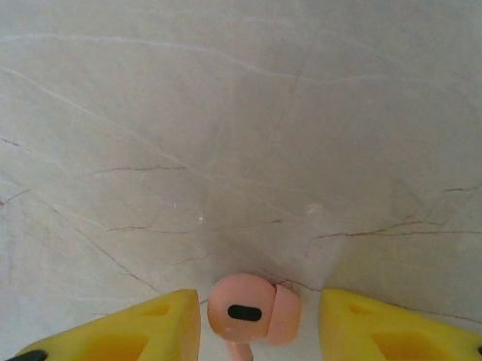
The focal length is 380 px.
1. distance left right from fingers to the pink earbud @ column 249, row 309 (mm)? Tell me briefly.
Around 2 millimetres to the left.
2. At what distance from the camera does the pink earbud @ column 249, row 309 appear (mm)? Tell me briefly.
Estimated at 88 millimetres.
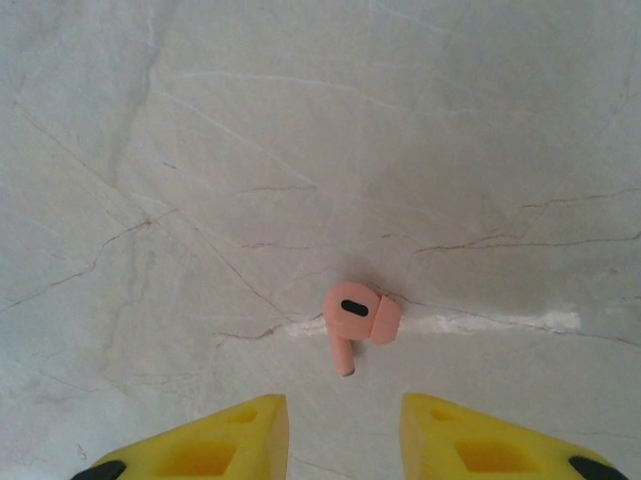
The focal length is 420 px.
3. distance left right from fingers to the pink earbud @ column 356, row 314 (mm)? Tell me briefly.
Around 4 millimetres to the right.
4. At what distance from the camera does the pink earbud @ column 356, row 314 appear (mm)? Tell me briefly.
Estimated at 114 millimetres.
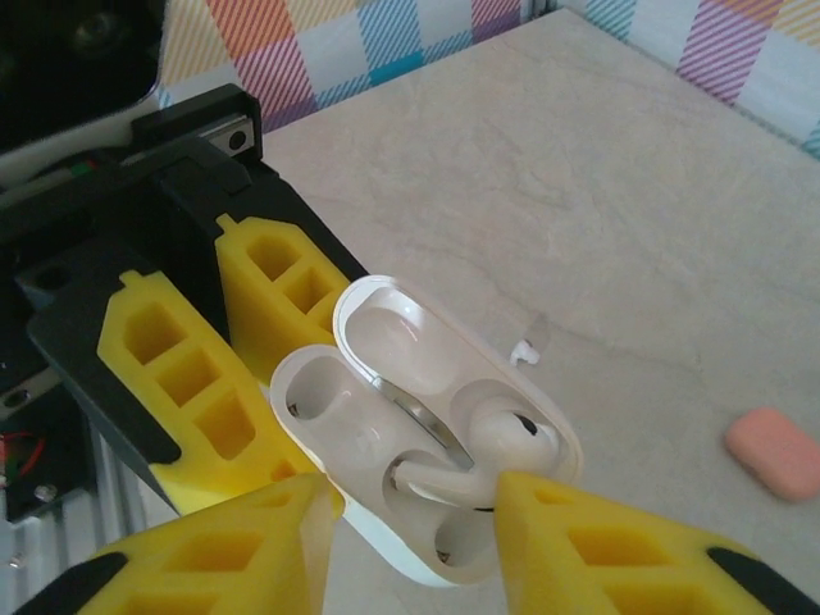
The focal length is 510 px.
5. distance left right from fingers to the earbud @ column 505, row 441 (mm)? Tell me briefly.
Around 19 millimetres to the right.
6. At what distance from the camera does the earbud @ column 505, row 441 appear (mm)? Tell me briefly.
Estimated at 99 millimetres.
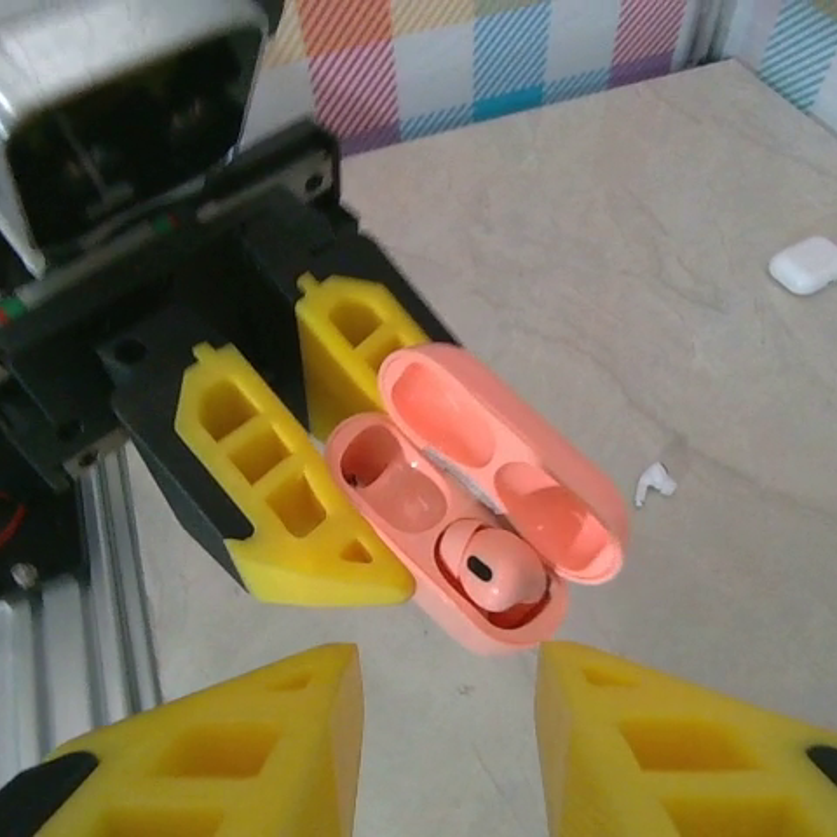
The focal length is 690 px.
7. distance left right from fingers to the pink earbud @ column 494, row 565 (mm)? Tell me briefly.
Around 9 millimetres to the right.
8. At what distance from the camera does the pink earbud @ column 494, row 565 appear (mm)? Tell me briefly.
Estimated at 127 millimetres.
